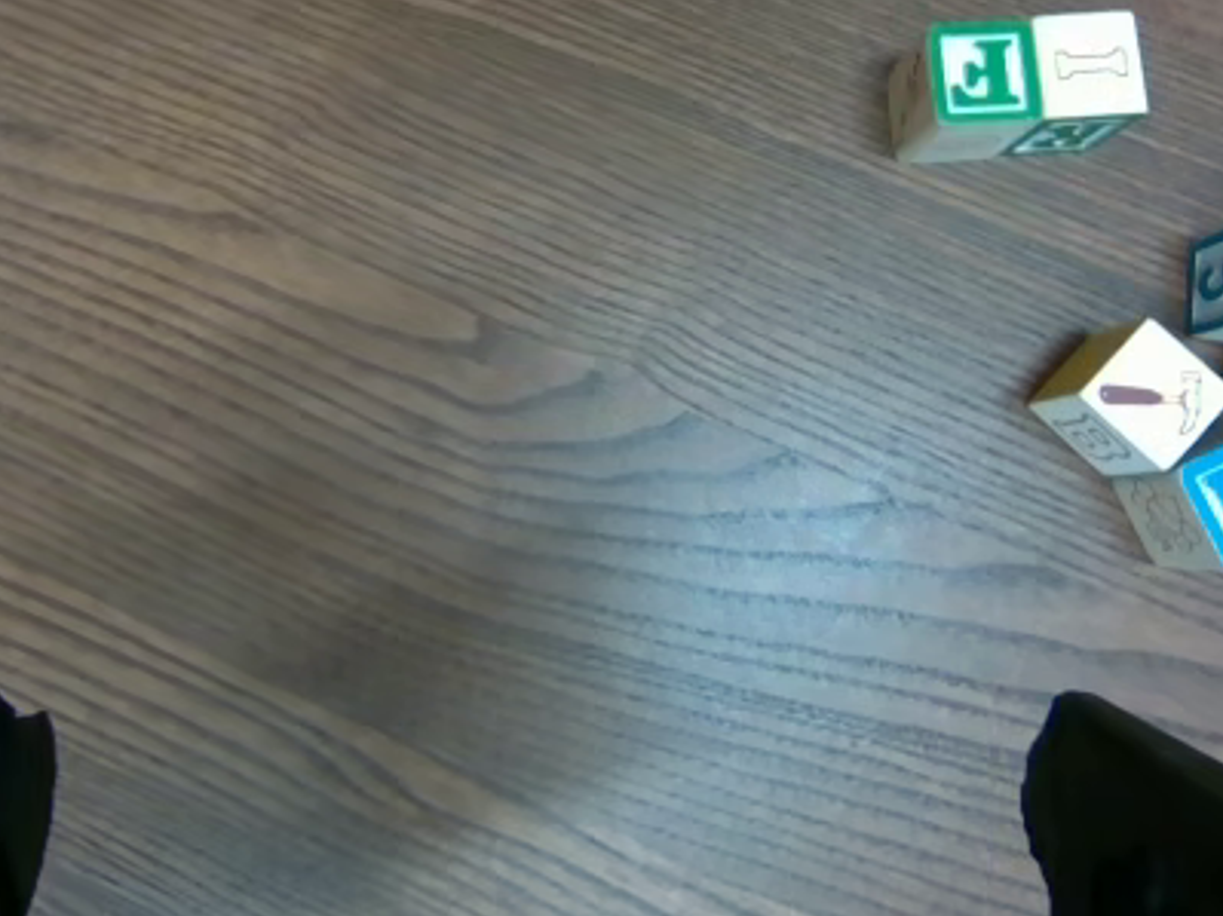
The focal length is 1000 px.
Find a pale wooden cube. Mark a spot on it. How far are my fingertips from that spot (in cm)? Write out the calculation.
Where the fingertips would meet: pixel (489, 751), depth: about 9.5 cm
Pale wooden cube: pixel (1132, 396), depth: about 26.5 cm
Ahead = object depth - fingertip depth = 26.5 - 9.5 = 17.0 cm
Right of the fingertips: about 17.1 cm
Down from the fingertips: about -3.5 cm
Total distance = sqrt(ahead^2 + right^2 + down^2) = sqrt(17.0^2 + 17.1^2 + (-3.5)^2) = 24.4 cm
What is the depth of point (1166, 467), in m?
0.265
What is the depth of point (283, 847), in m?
0.281
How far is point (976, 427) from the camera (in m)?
0.294
